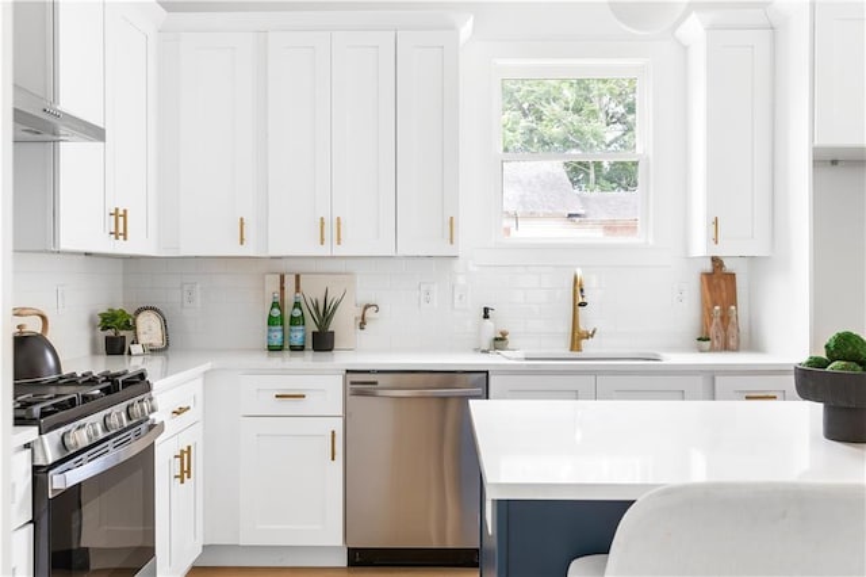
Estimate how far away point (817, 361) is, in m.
1.716
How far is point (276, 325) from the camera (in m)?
3.826
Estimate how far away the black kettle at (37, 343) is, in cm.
246.3
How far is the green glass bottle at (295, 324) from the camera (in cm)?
384.2
